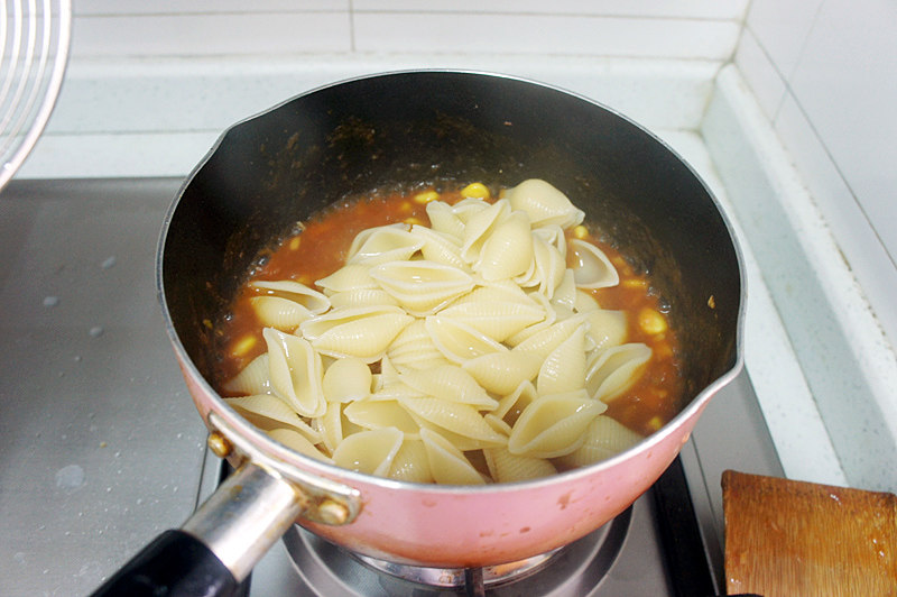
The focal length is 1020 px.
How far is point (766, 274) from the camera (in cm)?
44.3
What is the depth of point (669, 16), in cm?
46.6
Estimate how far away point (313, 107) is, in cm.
40.1
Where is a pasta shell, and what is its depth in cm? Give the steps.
Position in the image: (355, 331)
Endpoints: (304, 337), (413, 319)
Size in the image = sqrt((413 - 304)^2 + (337 - 319)^2) = 110 px
Physical size: about 4.0 cm
Depth = focal length * physical size / size in the image = 1020 * 4.0 / 110 = 37.1 cm
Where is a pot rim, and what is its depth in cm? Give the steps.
Position in the image: (447, 490)
Endpoints: (165, 311), (743, 351)
Size in the image = sqrt((743 - 165)^2 + (351 - 311)^2) = 579 px
Physical size: about 15.6 cm
Depth = focal length * physical size / size in the image = 1020 * 15.6 / 579 = 27.5 cm
